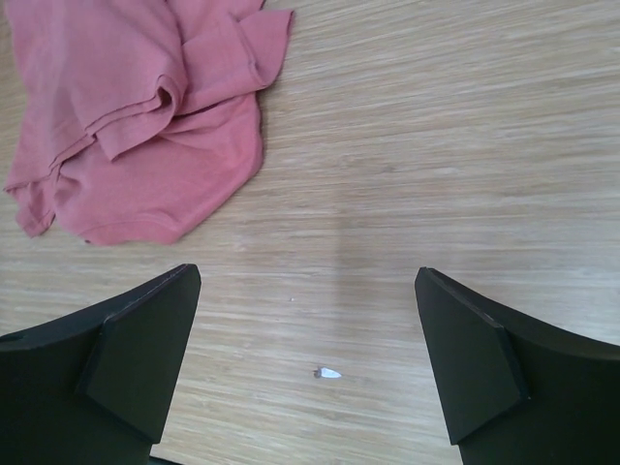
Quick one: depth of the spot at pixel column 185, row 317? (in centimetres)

13.7 cm

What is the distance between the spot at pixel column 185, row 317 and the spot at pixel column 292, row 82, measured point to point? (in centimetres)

23.7 cm

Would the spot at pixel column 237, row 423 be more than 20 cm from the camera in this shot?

Yes

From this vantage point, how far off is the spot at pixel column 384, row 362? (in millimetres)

266 mm

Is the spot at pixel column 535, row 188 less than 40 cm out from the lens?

Yes

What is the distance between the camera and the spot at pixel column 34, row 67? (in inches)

15.3 in

